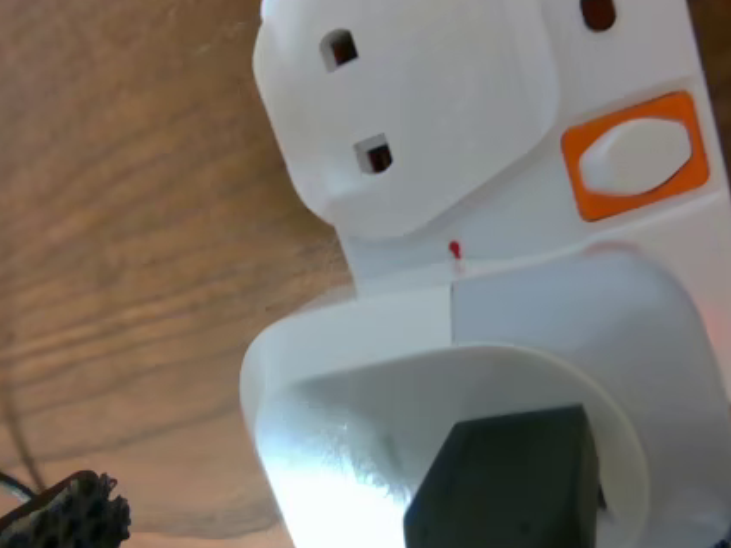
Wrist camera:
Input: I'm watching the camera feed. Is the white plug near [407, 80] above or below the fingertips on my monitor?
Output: The white plug near [407, 80] appears above the fingertips in the photo.
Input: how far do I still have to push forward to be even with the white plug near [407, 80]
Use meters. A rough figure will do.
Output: 0.03 meters along the approach axis.
